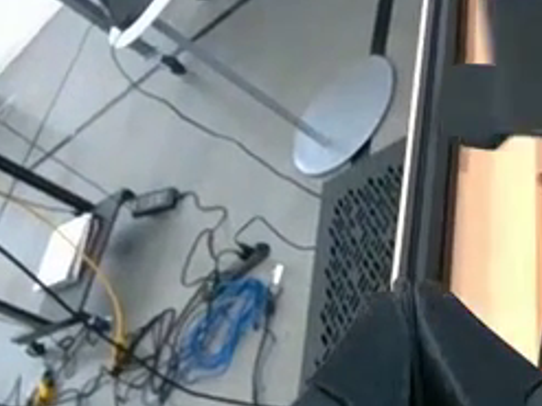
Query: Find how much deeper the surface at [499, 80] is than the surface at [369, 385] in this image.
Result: roughly 0.08 meters
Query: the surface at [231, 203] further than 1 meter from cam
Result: yes
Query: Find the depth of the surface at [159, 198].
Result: roughly 2.68 meters
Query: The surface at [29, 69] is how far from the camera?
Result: roughly 5.42 meters
